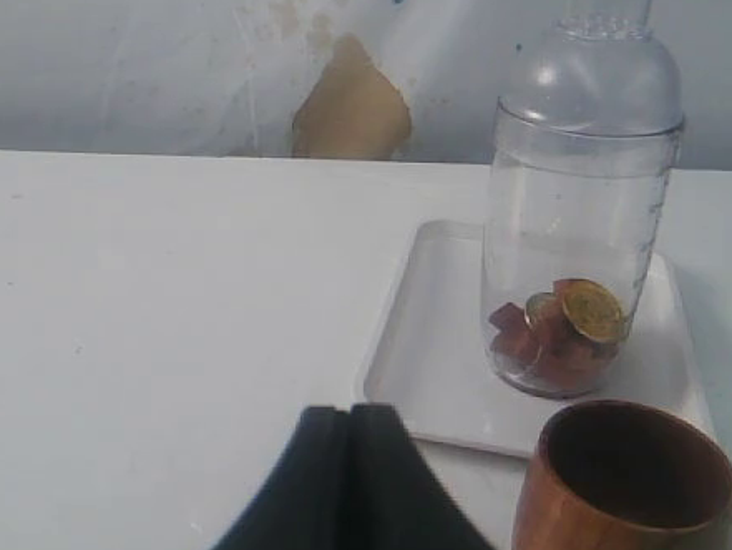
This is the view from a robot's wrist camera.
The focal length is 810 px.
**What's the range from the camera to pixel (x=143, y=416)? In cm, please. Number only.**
43.1

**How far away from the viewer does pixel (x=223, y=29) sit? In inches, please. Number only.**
28.7

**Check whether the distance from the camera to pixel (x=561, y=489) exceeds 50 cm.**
no

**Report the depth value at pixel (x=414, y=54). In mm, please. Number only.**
737

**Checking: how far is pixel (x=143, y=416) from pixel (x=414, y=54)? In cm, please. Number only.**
44.2

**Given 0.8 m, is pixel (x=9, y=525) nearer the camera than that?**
yes

